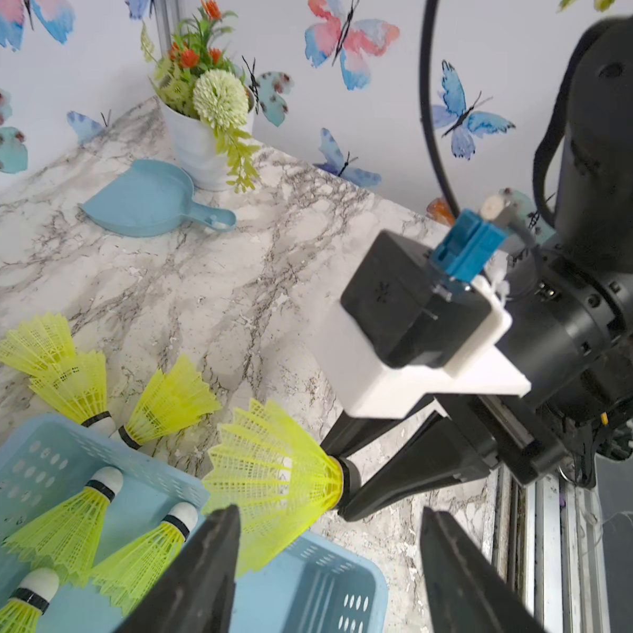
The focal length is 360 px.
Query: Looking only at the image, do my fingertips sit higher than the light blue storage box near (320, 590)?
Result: yep
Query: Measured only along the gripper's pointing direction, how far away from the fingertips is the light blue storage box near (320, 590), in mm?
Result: 120 mm
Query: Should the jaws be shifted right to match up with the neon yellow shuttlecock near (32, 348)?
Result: nope
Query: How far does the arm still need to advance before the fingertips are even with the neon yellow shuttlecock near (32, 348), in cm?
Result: 22.8 cm
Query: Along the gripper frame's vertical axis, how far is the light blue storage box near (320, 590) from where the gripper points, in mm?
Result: 255 mm down
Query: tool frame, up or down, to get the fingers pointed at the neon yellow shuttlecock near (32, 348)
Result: down
